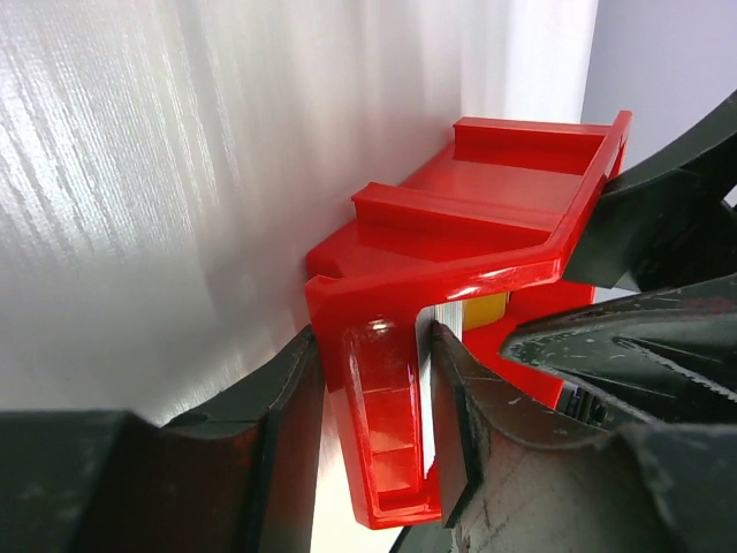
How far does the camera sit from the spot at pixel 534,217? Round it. approx. 14 cm
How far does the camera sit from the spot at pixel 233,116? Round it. approx. 12 cm
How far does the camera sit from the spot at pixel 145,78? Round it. approx. 10 cm
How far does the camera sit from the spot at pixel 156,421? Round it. approx. 12 cm
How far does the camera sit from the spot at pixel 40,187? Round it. approx. 8 cm
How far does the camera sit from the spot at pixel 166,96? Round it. approx. 10 cm
